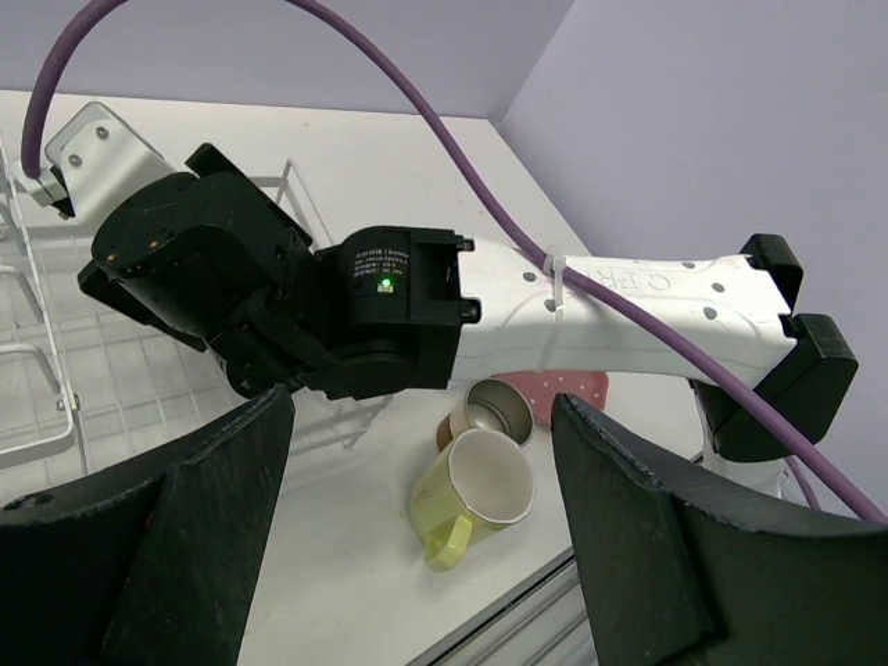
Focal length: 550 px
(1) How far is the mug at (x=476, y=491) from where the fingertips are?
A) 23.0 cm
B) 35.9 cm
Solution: B) 35.9 cm
